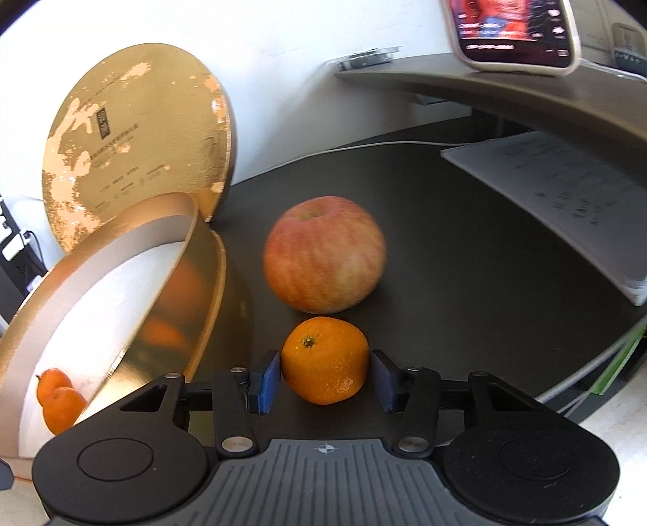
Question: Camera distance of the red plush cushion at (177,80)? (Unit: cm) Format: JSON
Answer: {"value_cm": null}

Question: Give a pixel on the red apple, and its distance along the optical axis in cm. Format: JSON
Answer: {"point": [324, 255], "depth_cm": 17.1}

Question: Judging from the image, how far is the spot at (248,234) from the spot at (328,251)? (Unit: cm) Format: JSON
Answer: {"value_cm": 19.1}

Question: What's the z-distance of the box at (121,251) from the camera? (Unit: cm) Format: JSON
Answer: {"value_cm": 34.5}

